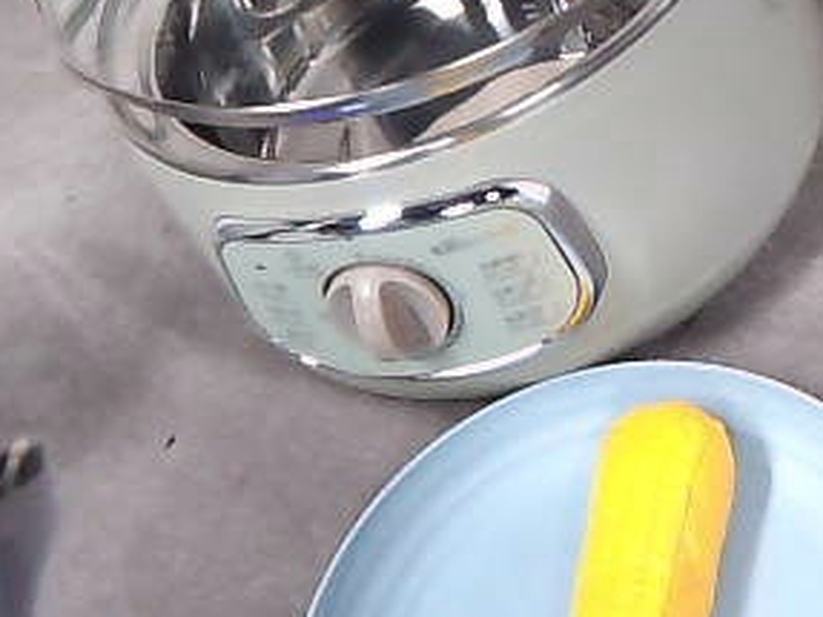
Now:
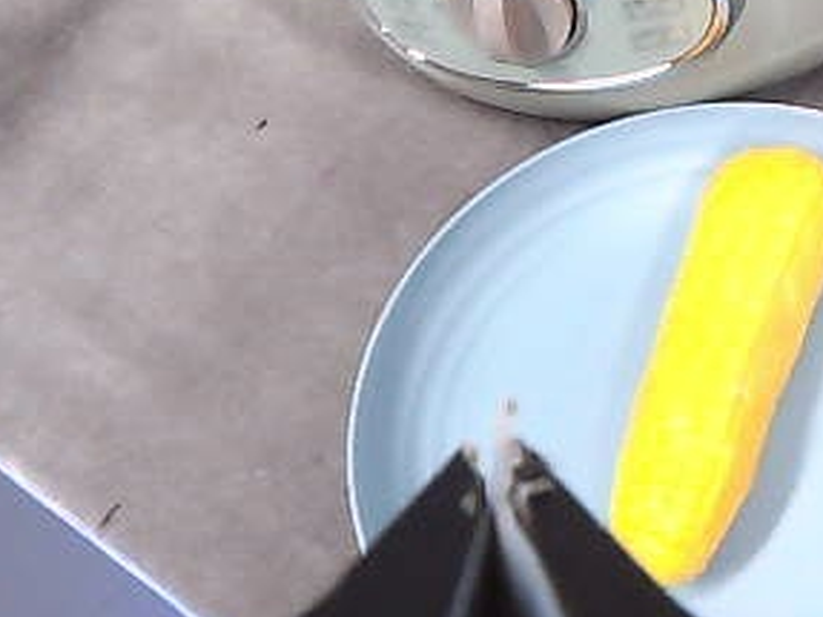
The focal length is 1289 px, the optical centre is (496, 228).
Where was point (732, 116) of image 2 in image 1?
[616, 377]
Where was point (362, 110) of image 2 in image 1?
[267, 414]
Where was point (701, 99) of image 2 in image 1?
[584, 364]
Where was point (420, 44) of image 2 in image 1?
[310, 351]
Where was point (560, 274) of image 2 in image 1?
[476, 554]
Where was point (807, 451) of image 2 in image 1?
out of view
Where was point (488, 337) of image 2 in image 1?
out of view
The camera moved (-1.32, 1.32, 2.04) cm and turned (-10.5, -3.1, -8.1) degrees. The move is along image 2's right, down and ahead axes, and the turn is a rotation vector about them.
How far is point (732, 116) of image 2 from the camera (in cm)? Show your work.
Same point in image 1: (616, 377)
Lens distortion: small
With the camera's turn undone = (616, 377) rotated by (10.5, 3.1, 8.1) degrees = (680, 161)
Shift in x = 680 - 732 = -52 px
Pixels from centre = 680 - 496 = 184 px
Depth = (focal length · move right - pixels from centre · move ahead) / shift = (1289 · (-1.32) - 184 · 2.04) / (-52) = (-1701.48 - 375.36) / (-52) = -2076.84 / (-52) = 39.9 cm
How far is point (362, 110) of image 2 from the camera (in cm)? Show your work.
Same point in image 1: (267, 414)
Lens distortion: small
With the camera's turn undone = (267, 414) rotated by (10.5, 3.1, 8.1) degrees = (333, 148)
Shift in y = 148 - 110 = 38 px
Pixels from centre = 148 - 228 = -80 px
Depth = (focal length · move down - pixels from centre · move ahead) / shift = (1289 · 1.32 - (-80) · 2.04) / 38 = (1701.48 - (-163.2)) / 38 = 1864.68 / 38 = 49.1 cm
